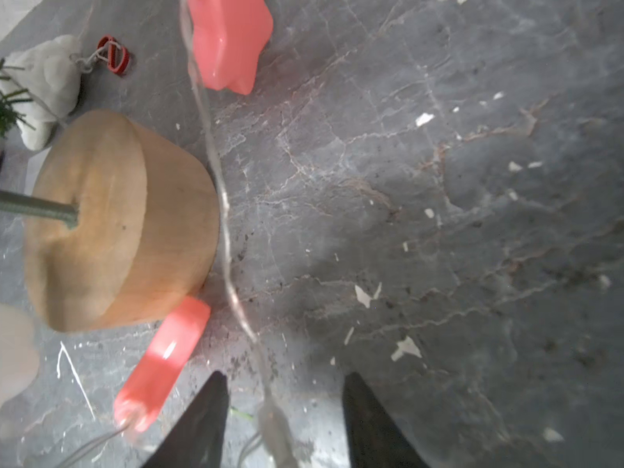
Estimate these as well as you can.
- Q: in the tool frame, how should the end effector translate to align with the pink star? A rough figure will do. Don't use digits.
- Left by three centimetres, up by twelve centimetres
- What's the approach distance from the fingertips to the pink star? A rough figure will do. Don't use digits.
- Nine centimetres
